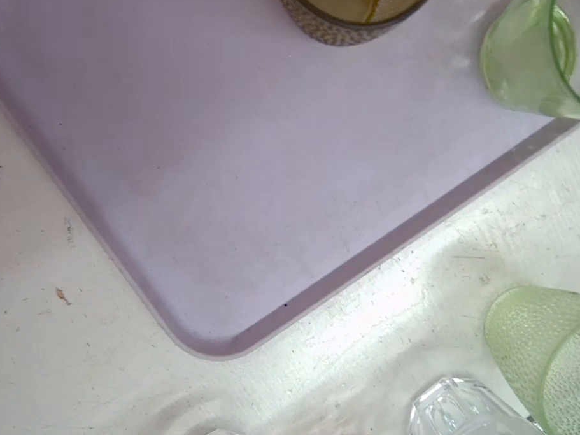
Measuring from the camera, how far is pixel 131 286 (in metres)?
0.240

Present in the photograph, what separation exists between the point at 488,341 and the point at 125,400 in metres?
0.228

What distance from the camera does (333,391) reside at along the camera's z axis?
0.268 meters

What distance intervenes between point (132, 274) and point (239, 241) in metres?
0.061

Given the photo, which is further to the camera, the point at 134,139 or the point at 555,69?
the point at 134,139

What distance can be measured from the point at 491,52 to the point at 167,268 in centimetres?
20.8

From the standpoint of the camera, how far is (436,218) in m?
0.250

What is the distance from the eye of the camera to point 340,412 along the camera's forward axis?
0.271 meters

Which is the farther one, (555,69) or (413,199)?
(413,199)

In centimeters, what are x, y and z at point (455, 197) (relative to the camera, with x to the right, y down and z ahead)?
(10.1, -1.1, 25.2)

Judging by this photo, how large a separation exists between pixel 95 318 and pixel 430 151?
0.214m

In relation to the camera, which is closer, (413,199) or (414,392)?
(413,199)

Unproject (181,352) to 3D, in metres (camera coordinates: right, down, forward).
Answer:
(-0.064, 0.077, 0.261)

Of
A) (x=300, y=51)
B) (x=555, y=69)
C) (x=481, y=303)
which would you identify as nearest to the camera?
(x=555, y=69)

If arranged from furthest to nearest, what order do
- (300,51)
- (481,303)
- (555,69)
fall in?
(481,303), (300,51), (555,69)

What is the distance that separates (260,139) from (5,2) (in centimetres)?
13.6

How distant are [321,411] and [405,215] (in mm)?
130

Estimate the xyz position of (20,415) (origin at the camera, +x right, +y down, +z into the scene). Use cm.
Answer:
(-15.8, 11.1, 26.2)

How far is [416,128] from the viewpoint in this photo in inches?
9.69

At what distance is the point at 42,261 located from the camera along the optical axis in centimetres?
25.1

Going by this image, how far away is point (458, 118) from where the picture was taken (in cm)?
24.6

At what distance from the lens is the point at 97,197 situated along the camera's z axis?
0.245 m

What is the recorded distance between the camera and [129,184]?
0.245 m
